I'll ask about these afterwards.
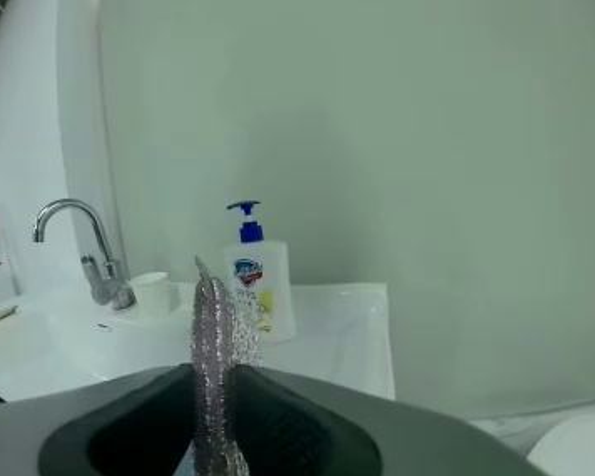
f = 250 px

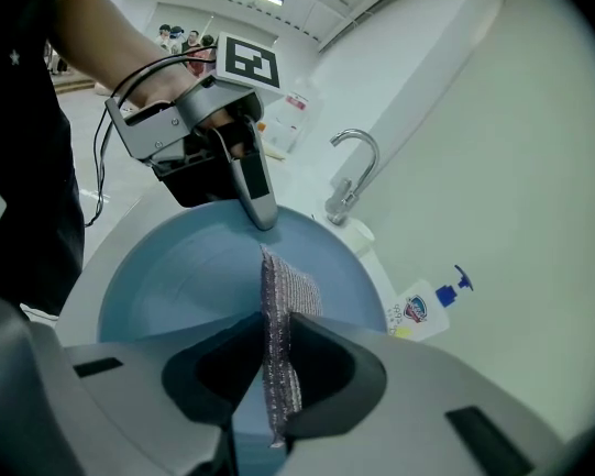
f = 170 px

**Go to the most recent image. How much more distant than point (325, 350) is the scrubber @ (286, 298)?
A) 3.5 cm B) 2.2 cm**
A

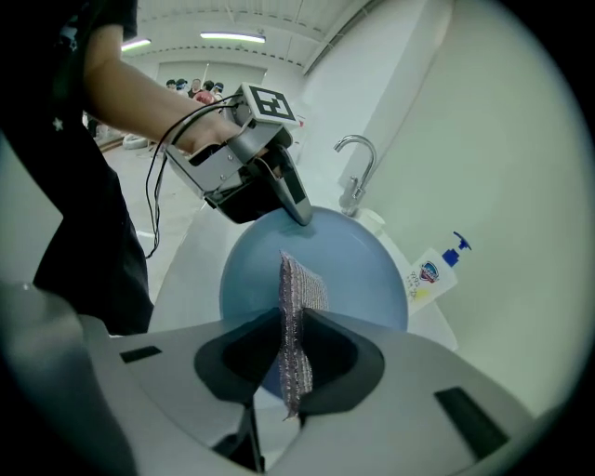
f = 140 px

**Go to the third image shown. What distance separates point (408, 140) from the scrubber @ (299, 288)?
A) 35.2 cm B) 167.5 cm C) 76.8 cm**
C

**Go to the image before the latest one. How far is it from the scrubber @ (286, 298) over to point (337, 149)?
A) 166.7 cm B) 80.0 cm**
B

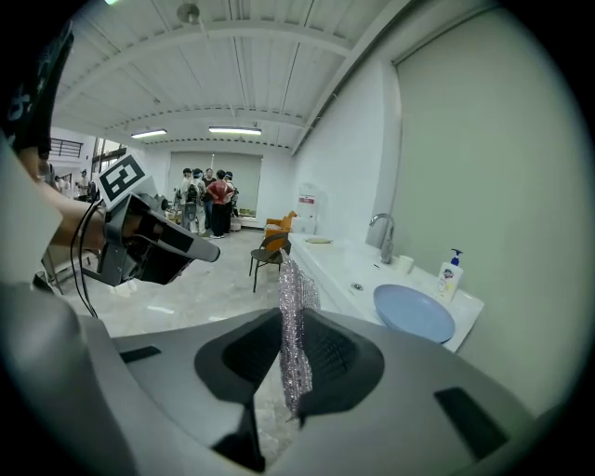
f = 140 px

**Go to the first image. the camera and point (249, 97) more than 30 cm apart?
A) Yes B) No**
A

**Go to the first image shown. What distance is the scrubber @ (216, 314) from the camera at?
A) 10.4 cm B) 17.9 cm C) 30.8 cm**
A

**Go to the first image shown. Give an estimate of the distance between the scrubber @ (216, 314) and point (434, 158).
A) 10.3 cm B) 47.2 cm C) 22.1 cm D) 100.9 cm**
B

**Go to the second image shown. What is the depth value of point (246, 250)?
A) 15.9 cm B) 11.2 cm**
A

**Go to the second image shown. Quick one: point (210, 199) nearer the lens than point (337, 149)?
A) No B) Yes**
B

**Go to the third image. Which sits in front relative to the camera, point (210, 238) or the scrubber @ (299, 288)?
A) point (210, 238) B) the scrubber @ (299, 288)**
B

